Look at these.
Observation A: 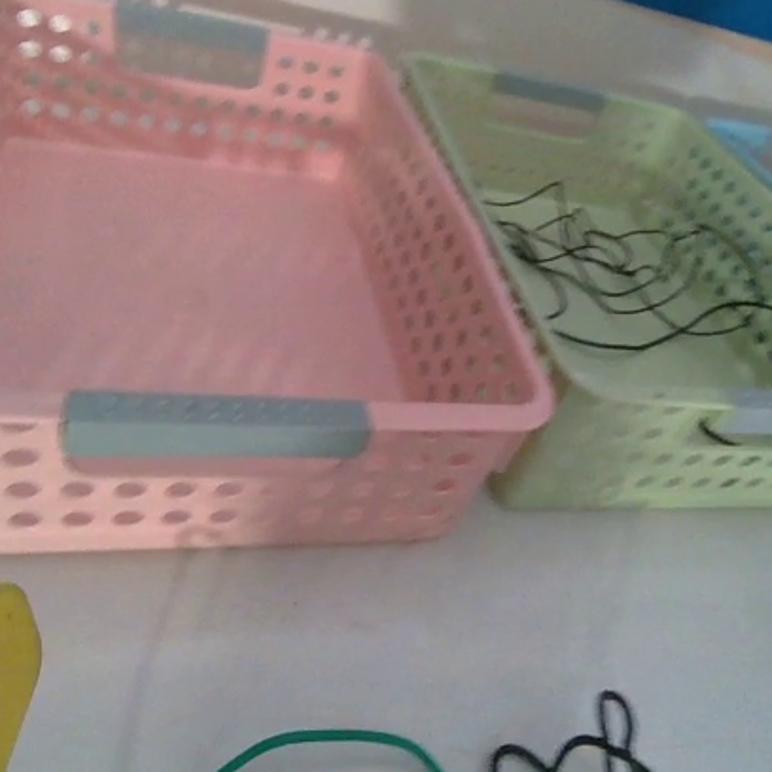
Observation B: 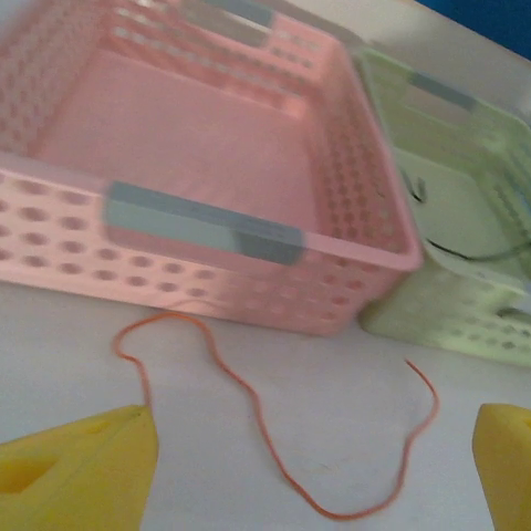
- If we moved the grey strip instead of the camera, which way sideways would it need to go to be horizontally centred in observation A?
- right
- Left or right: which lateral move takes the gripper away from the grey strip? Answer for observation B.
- left
